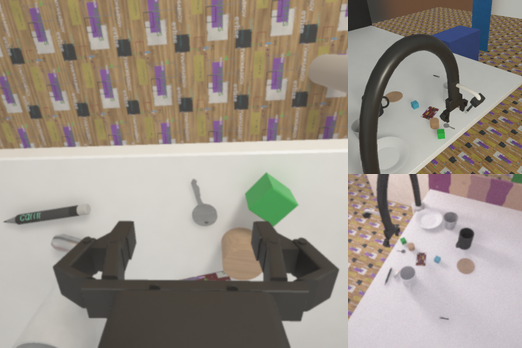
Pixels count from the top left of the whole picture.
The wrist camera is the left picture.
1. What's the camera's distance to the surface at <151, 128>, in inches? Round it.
38
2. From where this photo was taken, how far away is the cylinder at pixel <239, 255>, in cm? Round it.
23
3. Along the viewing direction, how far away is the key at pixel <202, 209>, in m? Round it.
0.25
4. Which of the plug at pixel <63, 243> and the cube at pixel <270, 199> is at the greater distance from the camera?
plug
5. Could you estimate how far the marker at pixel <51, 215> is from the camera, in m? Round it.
0.27
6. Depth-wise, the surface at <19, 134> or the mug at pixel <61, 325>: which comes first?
mug at pixel <61, 325>
